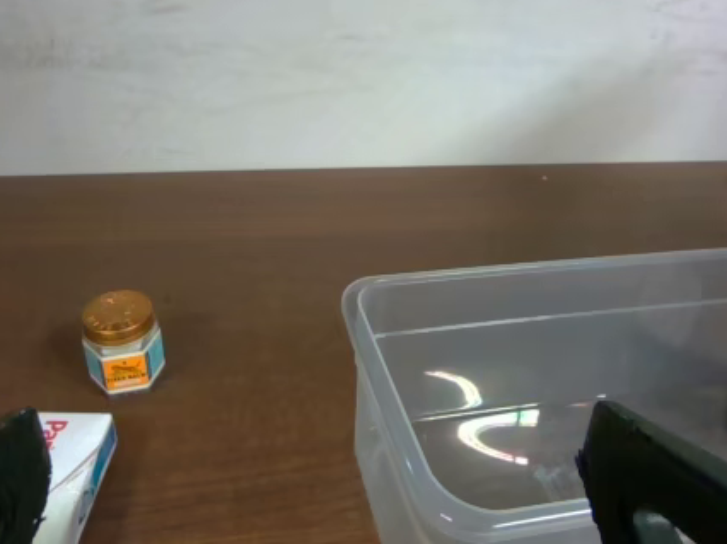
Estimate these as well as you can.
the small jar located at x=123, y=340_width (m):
0.042
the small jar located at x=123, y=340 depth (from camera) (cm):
30.5
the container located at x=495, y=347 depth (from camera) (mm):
296
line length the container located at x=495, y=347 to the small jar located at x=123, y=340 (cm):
20.2
